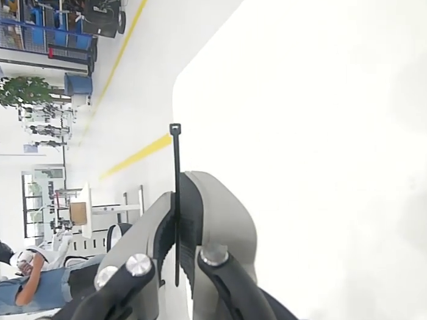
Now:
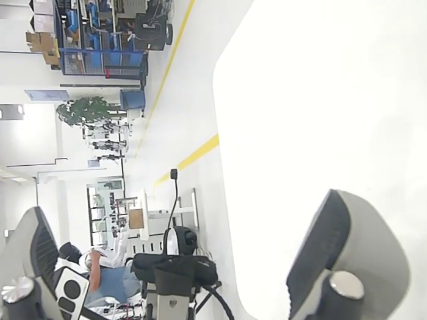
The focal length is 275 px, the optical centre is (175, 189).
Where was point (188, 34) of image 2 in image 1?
[142, 26]
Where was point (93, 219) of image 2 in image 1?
[28, 208]
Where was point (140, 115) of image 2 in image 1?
[86, 102]
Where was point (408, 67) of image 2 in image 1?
[373, 138]
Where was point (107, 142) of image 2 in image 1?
[47, 127]
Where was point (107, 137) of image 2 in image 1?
[47, 121]
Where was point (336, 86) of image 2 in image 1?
[302, 135]
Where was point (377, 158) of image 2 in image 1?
[338, 216]
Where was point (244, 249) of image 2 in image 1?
hidden
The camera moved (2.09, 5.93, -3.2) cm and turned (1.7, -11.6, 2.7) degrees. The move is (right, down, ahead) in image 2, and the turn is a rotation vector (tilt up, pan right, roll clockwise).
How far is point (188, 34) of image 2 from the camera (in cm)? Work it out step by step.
Match in image 1: (142, 26)
Lens distortion: small
With the camera's turn undone = (142, 26) rotated by (-1.7, 11.6, -2.7) degrees = (191, 38)
Parallax in y = 38 - 34 = 4 px, too small to triangulate
Depth: about 284.6 cm
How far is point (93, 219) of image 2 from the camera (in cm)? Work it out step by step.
Match in image 1: (28, 208)
Lens distortion: small
With the camera's turn undone = (28, 208) rotated by (-1.7, 11.6, -2.7) degrees = (94, 220)
Parallax in x = 94 - 93 = 1 px, too small to triangulate
Depth: about 667.7 cm
